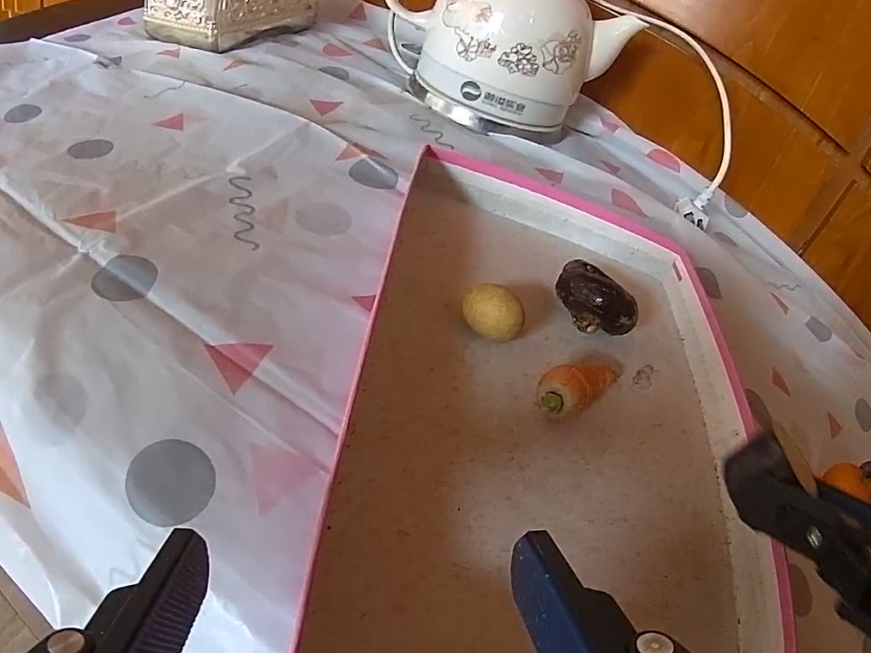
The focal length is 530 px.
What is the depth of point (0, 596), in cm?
54.4
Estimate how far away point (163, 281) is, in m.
0.21
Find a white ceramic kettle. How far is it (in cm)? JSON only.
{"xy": [513, 39], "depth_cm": 33.4}
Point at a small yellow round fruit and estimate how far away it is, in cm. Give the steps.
Position in the image: (493, 311)
Edge pixels: (462, 312), (523, 312)
Span in the image = 523 - 462 = 61 px
True span ≈ 2.6 cm
Distance from the camera = focal length * true span / span in the image = 530 * 2.6 / 61 = 22.6 cm
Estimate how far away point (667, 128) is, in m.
0.43
